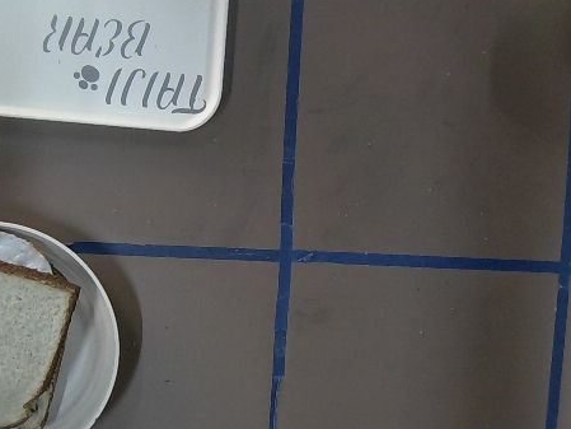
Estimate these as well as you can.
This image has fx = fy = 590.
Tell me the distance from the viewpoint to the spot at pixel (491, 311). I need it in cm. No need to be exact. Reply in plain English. Relative to the camera, the spot at pixel (491, 311) sits at a depth of 51 centimetres.
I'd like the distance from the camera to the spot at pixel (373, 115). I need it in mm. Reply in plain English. The camera sees the spot at pixel (373, 115) at a depth of 493 millimetres.
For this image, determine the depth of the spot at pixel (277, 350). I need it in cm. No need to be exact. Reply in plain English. The camera sees the spot at pixel (277, 350) at a depth of 49 centimetres.
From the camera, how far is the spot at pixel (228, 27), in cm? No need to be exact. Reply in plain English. The depth of the spot at pixel (228, 27) is 48 centimetres.
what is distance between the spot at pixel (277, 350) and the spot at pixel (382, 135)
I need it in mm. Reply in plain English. The segment joining the spot at pixel (277, 350) and the spot at pixel (382, 135) has a length of 198 millimetres.
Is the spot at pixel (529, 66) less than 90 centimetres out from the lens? yes
